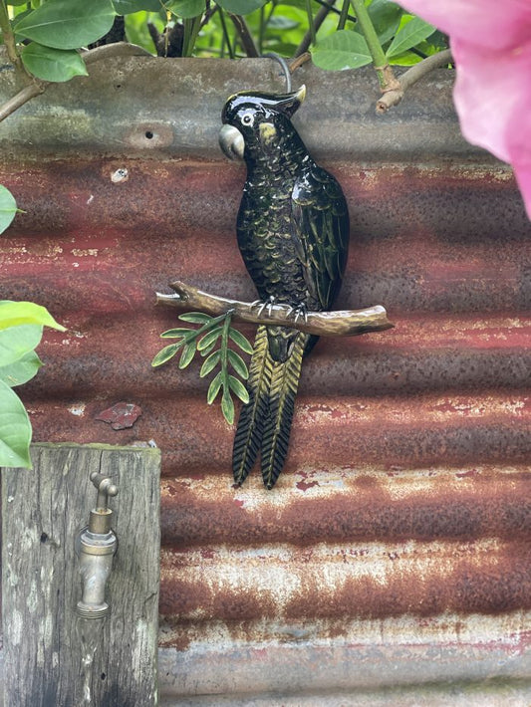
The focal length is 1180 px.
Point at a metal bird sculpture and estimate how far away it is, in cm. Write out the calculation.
Pixel: (279, 262)
Endpoints: (270, 486), (285, 95)
Span in pixels = √((285 − 270)² + (486 − 95)²) = 391 px
Real span ≈ 39.8 cm
Depth = focal length × real span ÷ span in pixels = 1180 × 39.8 ÷ 391 = 120.1 cm
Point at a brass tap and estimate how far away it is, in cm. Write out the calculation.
Pixel: (97, 551)
Endpoints: (91, 617), (104, 475)
Span in pixels = √((104 − 91)² + (617 − 475)²) = 143 px
Real span ≈ 13.2 cm
Depth = focal length × real span ÷ span in pixels = 1180 × 13.2 ÷ 143 = 108.9 cm
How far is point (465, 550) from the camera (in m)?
1.225
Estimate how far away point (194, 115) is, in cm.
118.2
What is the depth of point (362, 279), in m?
1.225
